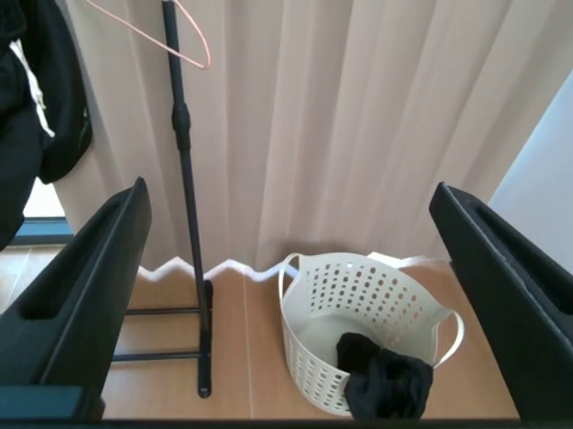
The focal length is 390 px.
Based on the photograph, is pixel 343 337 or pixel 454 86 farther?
pixel 343 337

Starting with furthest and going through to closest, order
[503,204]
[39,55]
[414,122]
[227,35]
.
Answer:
[503,204]
[414,122]
[227,35]
[39,55]

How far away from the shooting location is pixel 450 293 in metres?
1.484

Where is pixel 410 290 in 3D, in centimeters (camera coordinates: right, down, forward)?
(35.8, 22.3, 113.9)

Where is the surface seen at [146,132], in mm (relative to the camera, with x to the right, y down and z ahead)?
(-390, -226, 1040)

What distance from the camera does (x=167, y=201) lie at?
1231mm

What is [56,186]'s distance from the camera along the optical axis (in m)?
1.095

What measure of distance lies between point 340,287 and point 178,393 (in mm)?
598

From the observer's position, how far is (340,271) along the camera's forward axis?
3.968ft

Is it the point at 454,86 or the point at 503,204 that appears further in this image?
the point at 503,204

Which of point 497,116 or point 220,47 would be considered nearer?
point 220,47

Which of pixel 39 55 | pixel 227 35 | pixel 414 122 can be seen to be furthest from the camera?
pixel 414 122

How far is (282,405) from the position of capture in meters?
1.140

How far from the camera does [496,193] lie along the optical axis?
1.354 meters

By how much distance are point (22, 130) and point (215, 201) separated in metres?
0.624

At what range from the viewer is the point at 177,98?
2.226 feet

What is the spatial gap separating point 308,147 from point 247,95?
0.237 metres

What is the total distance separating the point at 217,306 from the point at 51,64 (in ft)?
3.035

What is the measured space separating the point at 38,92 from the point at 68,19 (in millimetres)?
205

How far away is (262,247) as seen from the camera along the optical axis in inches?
53.77

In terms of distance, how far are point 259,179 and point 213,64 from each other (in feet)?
1.199

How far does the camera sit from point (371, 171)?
3.866ft

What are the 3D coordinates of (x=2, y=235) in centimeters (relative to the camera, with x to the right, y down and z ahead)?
(-56.9, 4.2, 72.6)
